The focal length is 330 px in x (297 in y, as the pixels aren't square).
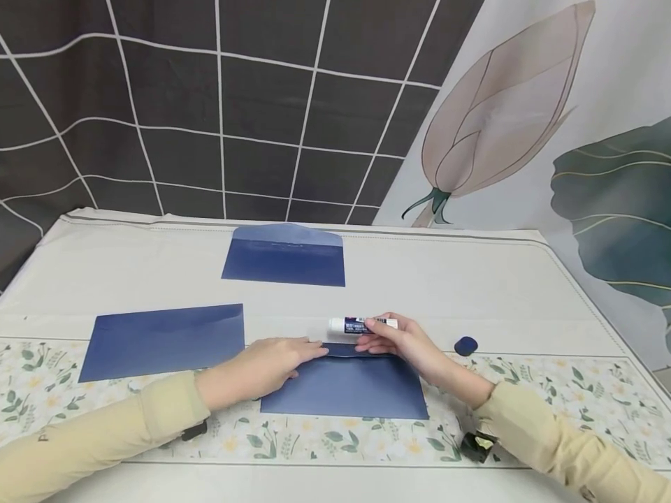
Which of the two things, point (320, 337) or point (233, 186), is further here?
point (233, 186)

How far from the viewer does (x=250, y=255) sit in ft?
1.97

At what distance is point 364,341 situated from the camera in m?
0.47

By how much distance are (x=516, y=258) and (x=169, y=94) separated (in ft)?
2.27

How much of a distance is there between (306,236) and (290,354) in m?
0.32

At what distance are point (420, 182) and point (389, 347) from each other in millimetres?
348

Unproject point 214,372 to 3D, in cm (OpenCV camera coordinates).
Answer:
(-13.3, 14.8, 34.9)

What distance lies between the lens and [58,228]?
555 mm

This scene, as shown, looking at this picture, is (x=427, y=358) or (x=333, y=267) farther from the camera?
(x=333, y=267)

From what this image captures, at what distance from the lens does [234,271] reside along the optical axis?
1.868 feet

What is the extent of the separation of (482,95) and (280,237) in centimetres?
41.6

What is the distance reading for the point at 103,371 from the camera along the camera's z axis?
404 millimetres

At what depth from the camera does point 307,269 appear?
23.51 inches

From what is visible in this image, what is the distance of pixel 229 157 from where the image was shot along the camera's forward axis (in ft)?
1.76

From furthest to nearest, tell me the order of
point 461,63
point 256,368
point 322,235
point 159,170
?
point 322,235, point 159,170, point 461,63, point 256,368

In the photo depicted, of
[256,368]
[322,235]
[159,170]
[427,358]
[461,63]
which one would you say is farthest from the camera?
[322,235]

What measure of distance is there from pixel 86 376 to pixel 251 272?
0.28 metres

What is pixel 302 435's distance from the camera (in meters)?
0.40

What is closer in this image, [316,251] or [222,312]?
[222,312]

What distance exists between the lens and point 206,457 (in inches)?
14.51

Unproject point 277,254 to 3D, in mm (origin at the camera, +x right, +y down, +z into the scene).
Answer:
(-109, 5, 613)

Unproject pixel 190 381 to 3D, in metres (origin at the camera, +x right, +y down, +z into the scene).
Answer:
(-0.153, 0.153, 0.332)

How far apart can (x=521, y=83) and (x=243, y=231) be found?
512mm
